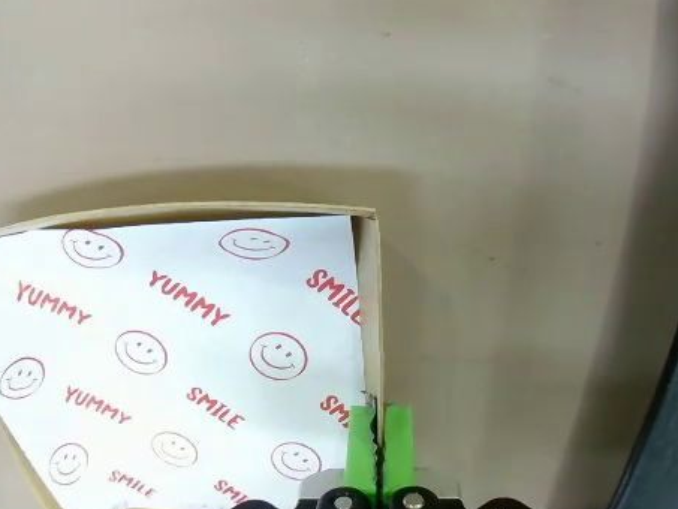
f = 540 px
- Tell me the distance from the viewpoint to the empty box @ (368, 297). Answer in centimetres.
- 13.2 centimetres.
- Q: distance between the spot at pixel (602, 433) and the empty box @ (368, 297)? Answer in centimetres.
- 9.7 centimetres.
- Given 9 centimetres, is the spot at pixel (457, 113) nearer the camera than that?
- Nope.
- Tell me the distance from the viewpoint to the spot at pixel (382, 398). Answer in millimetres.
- 132 millimetres.
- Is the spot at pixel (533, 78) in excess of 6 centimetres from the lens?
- Yep.
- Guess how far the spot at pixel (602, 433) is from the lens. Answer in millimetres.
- 159 millimetres.
